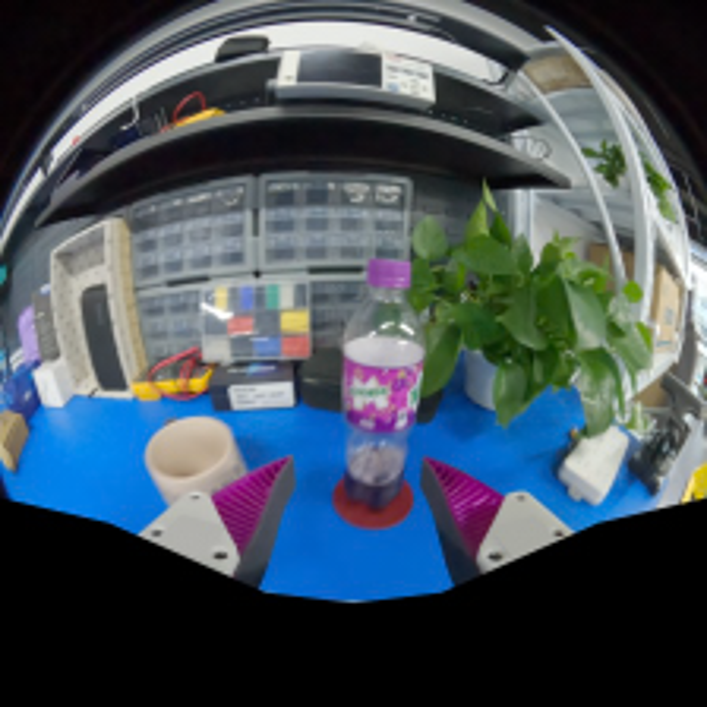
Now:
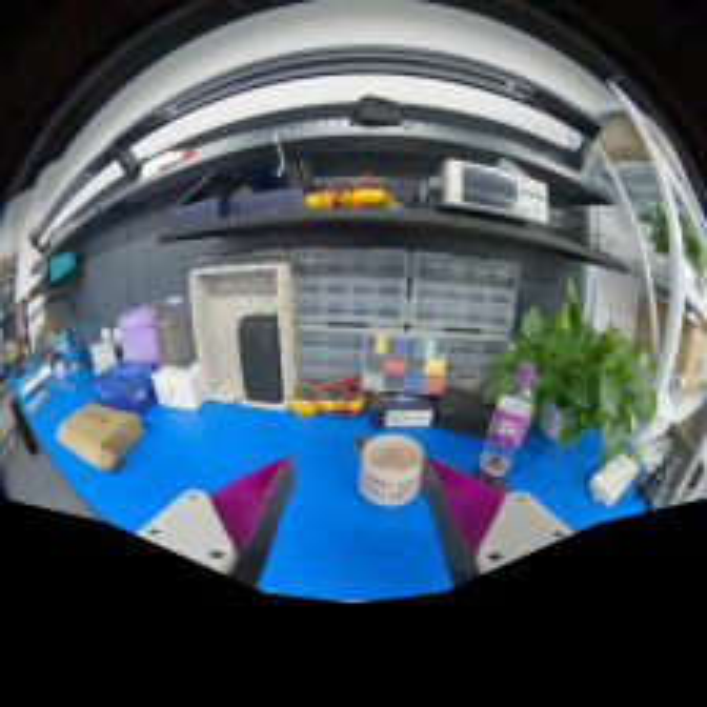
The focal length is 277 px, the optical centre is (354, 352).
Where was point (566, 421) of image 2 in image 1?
[507, 379]
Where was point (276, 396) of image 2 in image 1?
[120, 380]
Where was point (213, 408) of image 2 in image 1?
[76, 403]
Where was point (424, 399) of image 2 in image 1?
[284, 367]
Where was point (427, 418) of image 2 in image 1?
[287, 393]
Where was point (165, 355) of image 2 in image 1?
[43, 349]
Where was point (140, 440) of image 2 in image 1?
[27, 442]
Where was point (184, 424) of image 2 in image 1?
[52, 422]
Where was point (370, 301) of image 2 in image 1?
[210, 246]
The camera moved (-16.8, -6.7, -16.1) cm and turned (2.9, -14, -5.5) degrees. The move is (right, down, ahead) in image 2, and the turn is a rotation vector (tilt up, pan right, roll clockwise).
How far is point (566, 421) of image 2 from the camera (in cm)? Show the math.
Match in image 1: (507, 379)
Lens distortion: too large to triangulate
Estimated depth ~ 37.2 cm
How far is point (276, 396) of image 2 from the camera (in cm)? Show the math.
Match in image 1: (120, 380)
Lens distortion: too large to triangulate
Estimated depth ~ 64.8 cm
